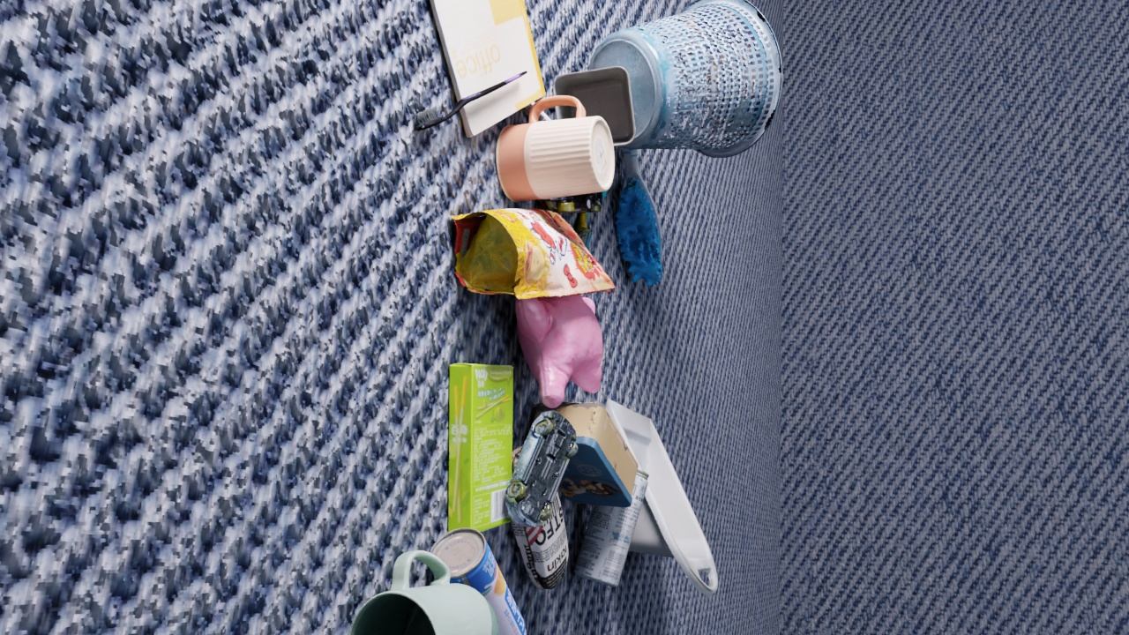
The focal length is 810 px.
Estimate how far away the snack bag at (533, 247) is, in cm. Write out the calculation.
Opposite edges: (456, 276), (603, 268)
True size across the line of sight ≈ 15.1 cm
Apparent size = √((603 - 456)² + (276 - 268)²) = 147 px
Depth = focal length × true size / apparent size = 810 × 15.1 / 147 = 83.2 cm
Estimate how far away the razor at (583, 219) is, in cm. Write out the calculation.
Opposite edges: (607, 191), (587, 247)
True size across the line of sight ≈ 7.9 cm
Apparent size = √((607 - 587)² + (247 - 191)²) = 59 px
Depth = focal length × true size / apparent size = 810 × 7.9 / 59 = 108.5 cm
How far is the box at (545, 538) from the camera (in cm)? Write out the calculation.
Opposite edges: (557, 492), (541, 588)
True size across the line of sight ≈ 10.4 cm
Apparent size = √((557 - 541)² + (588 - 492)²) = 97 px
Depth = focal length × true size / apparent size = 810 × 10.4 / 97 = 86.8 cm
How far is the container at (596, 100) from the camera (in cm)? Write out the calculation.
Opposite edges: (555, 93), (630, 93)
True size across the line of sight ≈ 9.3 cm
Apparent size = 630 - 555 = 75 px
Depth = focal length × true size / apparent size = 810 × 9.3 / 75 = 100.4 cm
